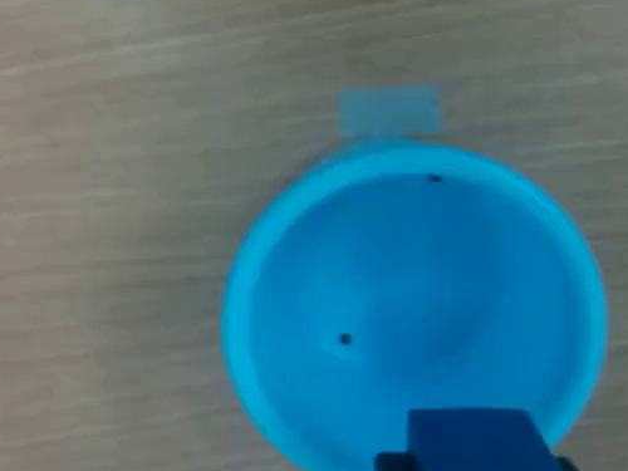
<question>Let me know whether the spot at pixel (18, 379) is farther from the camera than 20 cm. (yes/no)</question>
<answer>yes</answer>
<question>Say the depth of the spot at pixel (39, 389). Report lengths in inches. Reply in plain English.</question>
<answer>From the viewpoint of this photo, the spot at pixel (39, 389) is 11.3 in away.</answer>
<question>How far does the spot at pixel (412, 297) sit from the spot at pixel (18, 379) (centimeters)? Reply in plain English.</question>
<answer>The vector from the spot at pixel (18, 379) to the spot at pixel (412, 297) has a length of 14.8 cm.</answer>
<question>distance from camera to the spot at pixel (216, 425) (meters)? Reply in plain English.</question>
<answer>Measured from the camera, the spot at pixel (216, 425) is 0.291 m away.</answer>
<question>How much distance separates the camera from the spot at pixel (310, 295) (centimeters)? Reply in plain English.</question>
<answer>The distance from the camera to the spot at pixel (310, 295) is 26.8 cm.</answer>
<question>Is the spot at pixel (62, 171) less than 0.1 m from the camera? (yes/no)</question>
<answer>no</answer>
